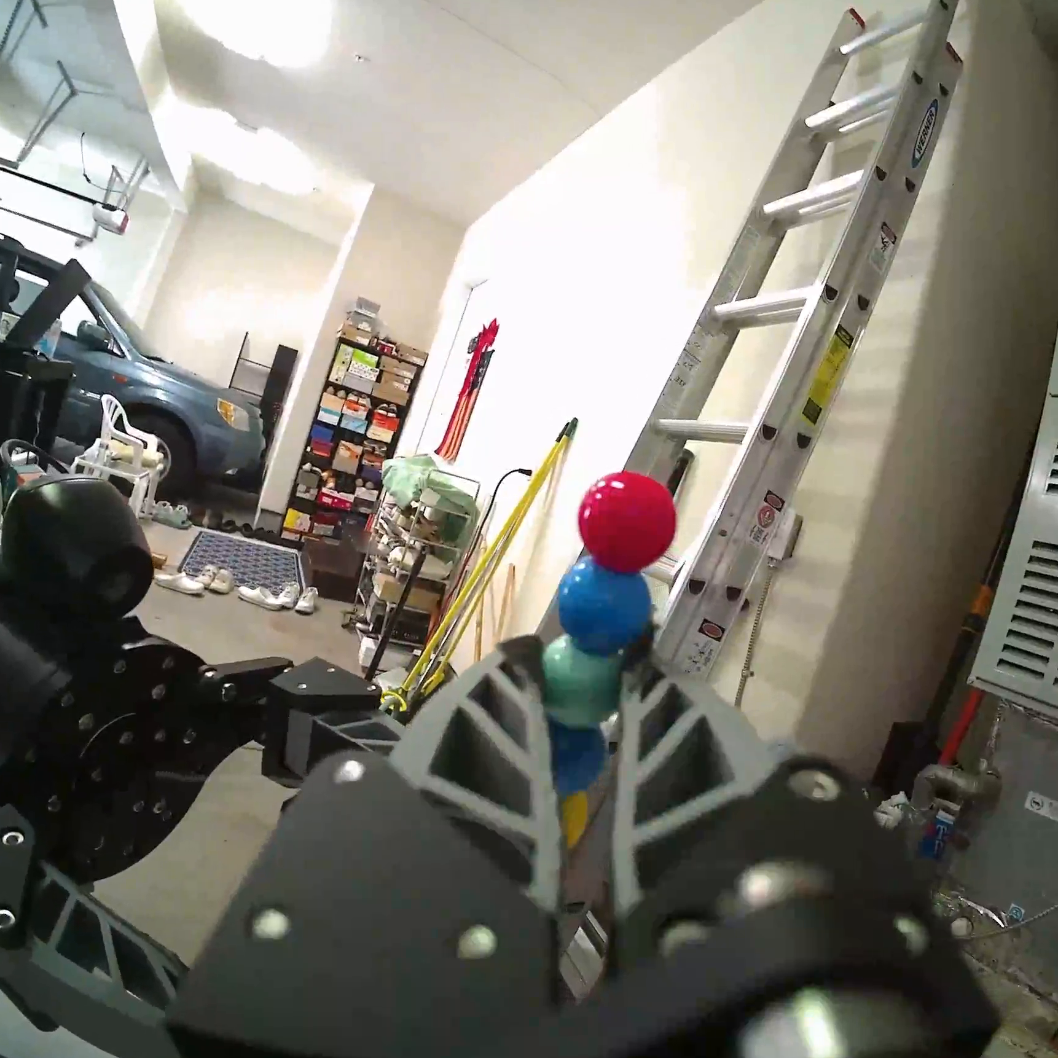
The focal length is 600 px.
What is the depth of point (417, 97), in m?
3.504
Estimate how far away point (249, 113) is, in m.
4.259
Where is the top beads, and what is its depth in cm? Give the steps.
Position in the image: (627, 526)
Endpoints: (582, 500), (670, 544)
Span in pixels = √((670 - 582)² + (544 - 500)²) = 98 px
True span ≈ 1.6 cm
Depth = focal length × true span / span in pixels = 600 × 1.6 / 98 = 9.8 cm
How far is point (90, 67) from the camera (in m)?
3.422
